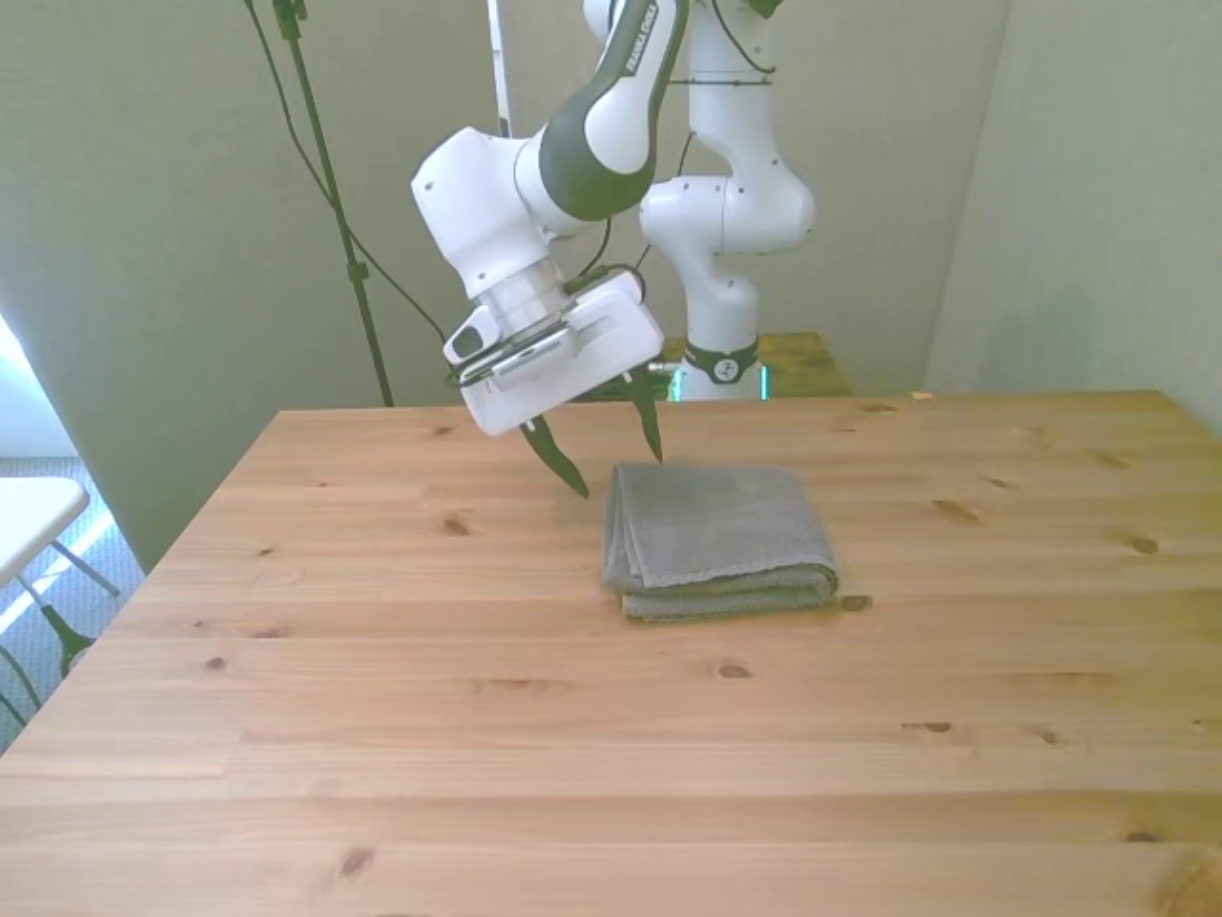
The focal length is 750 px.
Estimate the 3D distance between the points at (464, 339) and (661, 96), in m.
0.276
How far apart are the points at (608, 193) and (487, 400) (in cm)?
22.8
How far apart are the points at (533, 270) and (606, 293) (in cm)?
6.8
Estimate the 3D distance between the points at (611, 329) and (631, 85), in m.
0.205
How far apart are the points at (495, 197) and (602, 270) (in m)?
0.112
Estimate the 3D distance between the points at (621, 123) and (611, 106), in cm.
1.7
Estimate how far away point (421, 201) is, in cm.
65.6
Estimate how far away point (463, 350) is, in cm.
70.2
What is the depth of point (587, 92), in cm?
61.8
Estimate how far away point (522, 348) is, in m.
0.700
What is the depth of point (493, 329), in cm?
68.3
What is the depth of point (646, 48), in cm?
65.1
